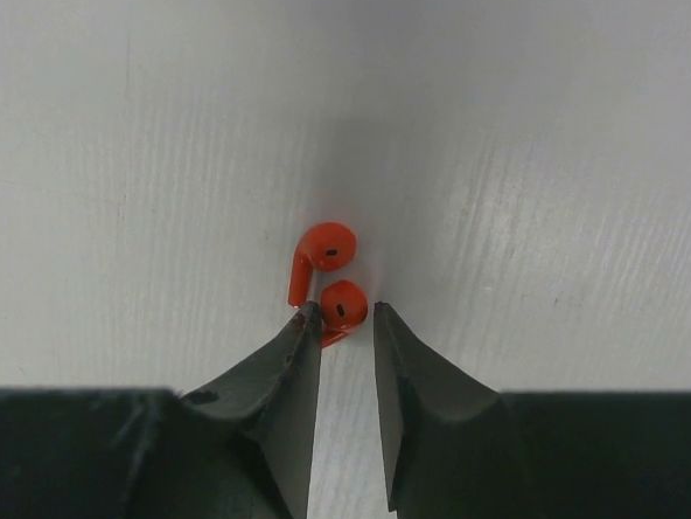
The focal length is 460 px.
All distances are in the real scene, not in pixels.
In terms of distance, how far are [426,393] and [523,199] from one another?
0.084m

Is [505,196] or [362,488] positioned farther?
[362,488]

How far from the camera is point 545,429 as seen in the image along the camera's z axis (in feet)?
0.106

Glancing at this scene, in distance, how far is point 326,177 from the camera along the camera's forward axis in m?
0.142

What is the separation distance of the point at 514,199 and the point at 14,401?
13.2cm

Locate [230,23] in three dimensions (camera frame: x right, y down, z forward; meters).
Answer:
(-0.033, -0.068, 0.131)

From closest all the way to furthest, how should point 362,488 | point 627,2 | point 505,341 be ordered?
point 627,2 → point 505,341 → point 362,488

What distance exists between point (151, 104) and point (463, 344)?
127 millimetres

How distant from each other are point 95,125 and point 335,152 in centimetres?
7.7

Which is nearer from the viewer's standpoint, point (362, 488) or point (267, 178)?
point (267, 178)

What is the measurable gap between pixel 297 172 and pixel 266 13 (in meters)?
0.046

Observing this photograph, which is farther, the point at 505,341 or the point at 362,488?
the point at 362,488

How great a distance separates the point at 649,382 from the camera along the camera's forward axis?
0.151 metres

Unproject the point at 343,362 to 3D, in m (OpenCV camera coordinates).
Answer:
(-0.001, 0.036, 0.161)

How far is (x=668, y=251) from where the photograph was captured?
5.42 inches

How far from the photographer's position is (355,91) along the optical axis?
0.133 meters

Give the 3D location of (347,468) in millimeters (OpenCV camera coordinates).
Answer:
(1, 80, 174)

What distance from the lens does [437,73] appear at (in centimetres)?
12.9

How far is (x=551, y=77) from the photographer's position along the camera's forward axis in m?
0.127

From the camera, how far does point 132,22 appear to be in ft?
0.439

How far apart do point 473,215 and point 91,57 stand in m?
0.127

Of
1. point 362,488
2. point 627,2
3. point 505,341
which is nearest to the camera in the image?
point 627,2

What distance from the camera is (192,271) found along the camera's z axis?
0.156m
